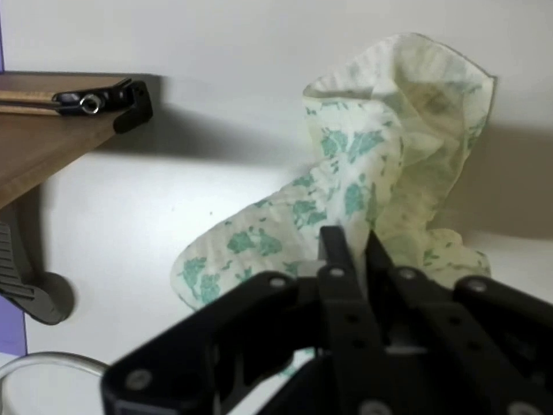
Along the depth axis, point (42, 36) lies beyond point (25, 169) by 10.5 cm.
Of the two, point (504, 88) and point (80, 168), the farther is point (80, 168).
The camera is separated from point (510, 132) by 25.2 cm.
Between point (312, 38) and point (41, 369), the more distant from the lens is point (41, 369).
